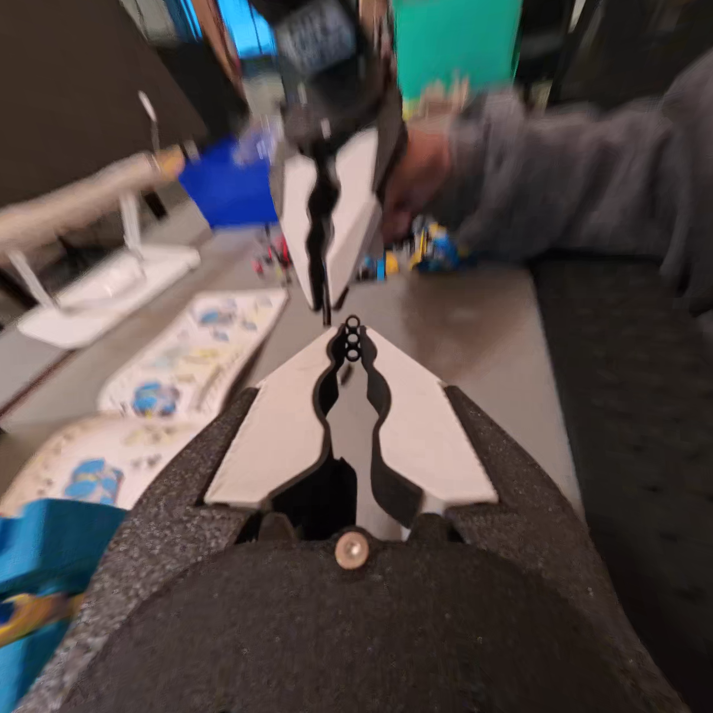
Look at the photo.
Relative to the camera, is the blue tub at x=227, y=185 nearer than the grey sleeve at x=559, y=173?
No
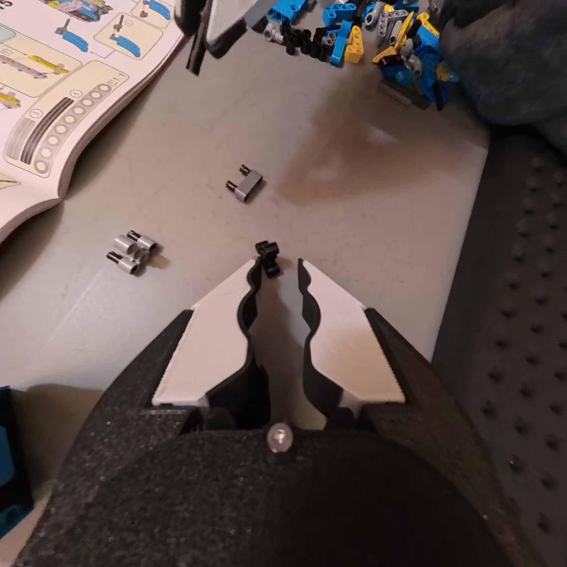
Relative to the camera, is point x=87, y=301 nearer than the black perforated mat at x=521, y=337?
Yes
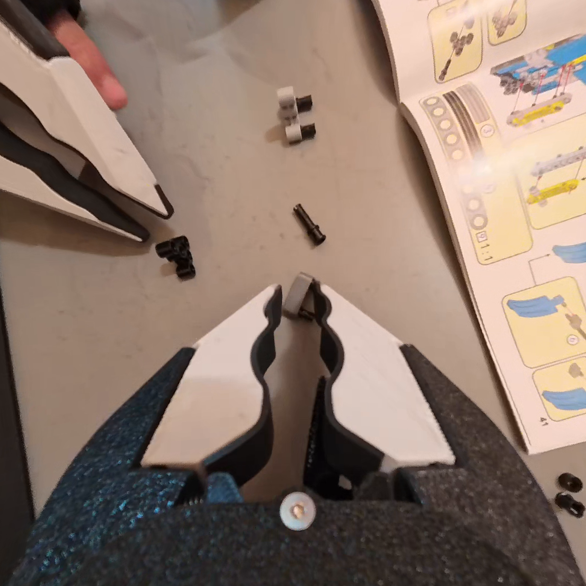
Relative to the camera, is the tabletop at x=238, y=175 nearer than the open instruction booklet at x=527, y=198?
No
